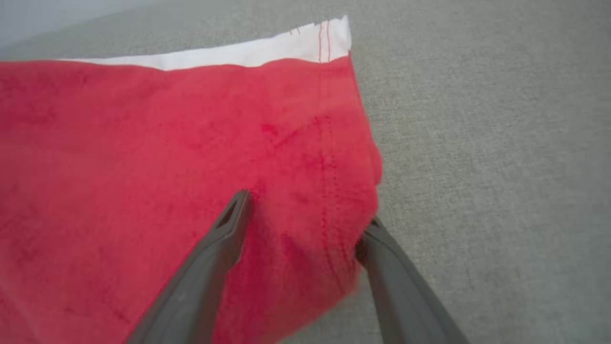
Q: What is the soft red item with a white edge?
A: A piece of cloth
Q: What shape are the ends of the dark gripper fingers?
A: Narrow and tapered
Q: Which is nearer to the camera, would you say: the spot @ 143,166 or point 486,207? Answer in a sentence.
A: Point 486,207 is in front.
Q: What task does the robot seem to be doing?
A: Grasping or folding a cloth
